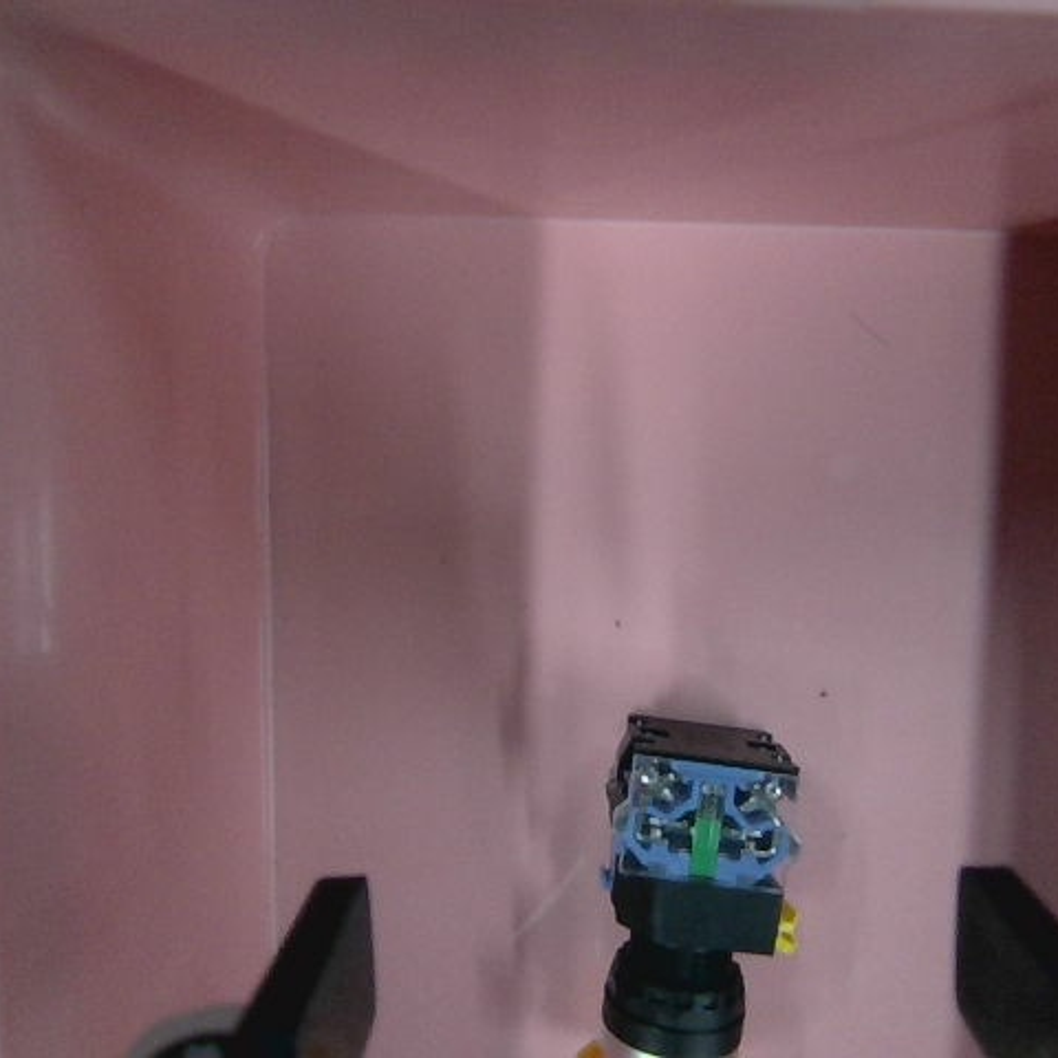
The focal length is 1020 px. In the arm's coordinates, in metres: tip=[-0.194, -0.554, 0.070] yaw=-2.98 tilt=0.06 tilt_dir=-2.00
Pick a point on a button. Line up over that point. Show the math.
Button: pixel (704, 871)
Where the gripper would land: (639, 823)
Offset right in the picture ≈ 0.013 m
Offset up in the picture ≈ -0.009 m
Picture right, in the arm's axes = (cos(yaw), sin(yaw)) = (cos(-2.98), sin(-2.98)) = (-0.987, -0.161)
Picture up, in the arm's axes = (-sin(yaw), cos(yaw)) = (0.161, -0.987)
Move = offset right × picture right + offset up × picture up = 0.013 × (-0.987, -0.161) + (-0.009) × (0.161, -0.987) = (-0.014, 0.007) m
New position = tip + move = (-0.194, -0.554) + (-0.014, 0.007) = (-0.208, -0.547) m
Distance to move = √((-0.014)² + 0.007²) = 0.016 m
Already lined up (within 0.02 m)? 0.016 < 0.02, so yes
